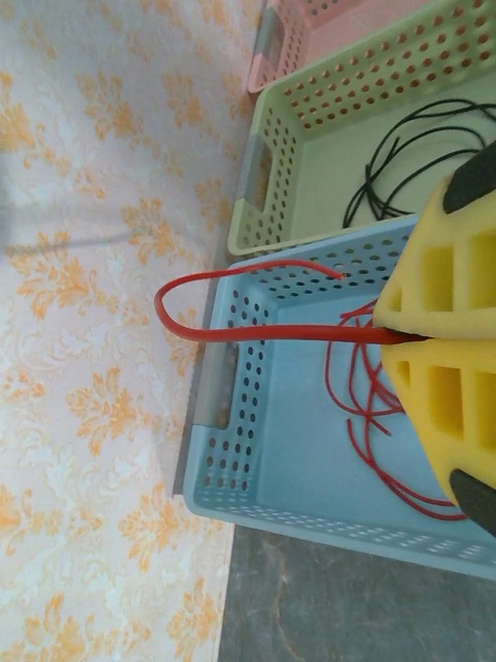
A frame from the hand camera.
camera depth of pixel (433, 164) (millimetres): 374
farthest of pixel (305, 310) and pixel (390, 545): pixel (305, 310)
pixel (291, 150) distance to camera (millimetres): 465
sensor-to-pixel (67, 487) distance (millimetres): 249
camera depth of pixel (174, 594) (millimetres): 306
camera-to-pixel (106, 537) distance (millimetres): 267
